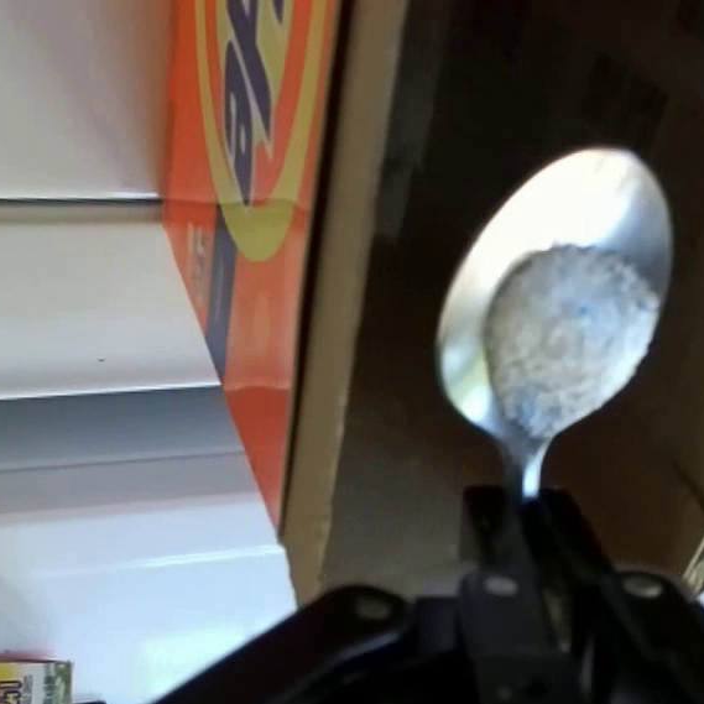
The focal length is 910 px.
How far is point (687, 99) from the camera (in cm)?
22.7
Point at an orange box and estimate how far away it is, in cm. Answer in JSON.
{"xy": [253, 45], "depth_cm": 21.7}
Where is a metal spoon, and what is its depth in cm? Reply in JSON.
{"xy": [561, 280], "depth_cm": 14.6}
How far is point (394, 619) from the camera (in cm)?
11.8
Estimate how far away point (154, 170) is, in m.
0.35
